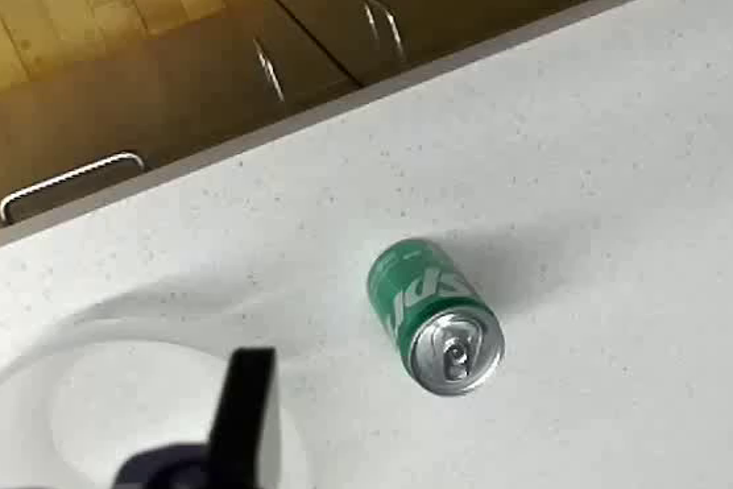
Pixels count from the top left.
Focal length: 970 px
Operator: How wide is the upright green can near (433,314), so I know how far to open the claw in millimetres? Return JSON.
Robot: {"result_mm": 56}
Operator: Where along the depth axis is the plastic bowl near (103,409), counting from the camera in millimetres? Return JSON.
Robot: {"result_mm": 601}
